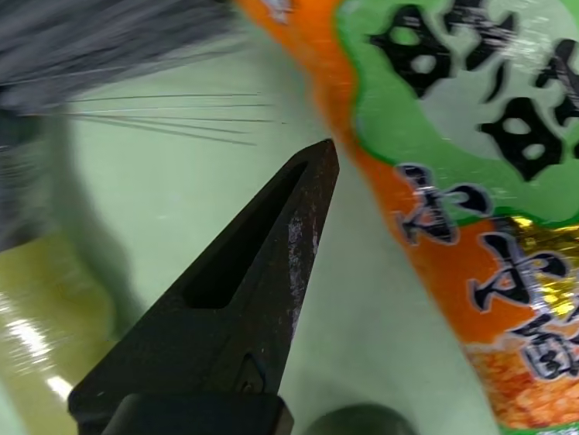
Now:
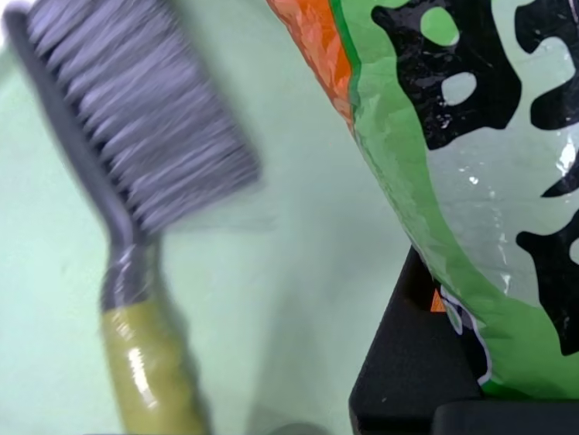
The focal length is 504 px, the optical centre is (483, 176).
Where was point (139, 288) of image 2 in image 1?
[13, 218]
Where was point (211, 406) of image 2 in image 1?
hidden
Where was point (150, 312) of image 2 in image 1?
[49, 256]
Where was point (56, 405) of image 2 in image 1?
out of view
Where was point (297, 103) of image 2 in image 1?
out of view
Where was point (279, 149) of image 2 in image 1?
out of view
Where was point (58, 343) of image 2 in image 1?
out of view
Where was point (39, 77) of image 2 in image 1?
out of view
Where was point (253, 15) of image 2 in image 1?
out of view
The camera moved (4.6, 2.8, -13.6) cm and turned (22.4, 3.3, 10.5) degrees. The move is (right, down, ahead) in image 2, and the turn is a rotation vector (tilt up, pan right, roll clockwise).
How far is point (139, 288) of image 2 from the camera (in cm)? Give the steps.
Match in image 1: (13, 218)
Lens distortion: small
With the camera's turn undone = (13, 218) rotated by (-22.4, -3.3, -10.5) degrees = (-92, 560)
Parallax in y = 560 - 288 = 272 px
Pixels from centre = 560 - 176 = 384 px
Depth = (focal length × move down - pixels from centre × move ahead) / parallax = (504 × 2.8 - 384 × (-13.6)) / 272 = (1411.2 - (-5222.4)) / 272 = 6633.6 / 272 = 24.4 cm
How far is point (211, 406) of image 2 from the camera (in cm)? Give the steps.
Match in image 1: hidden, so can't triangulate
Depth by eye ≈ 26.0 cm
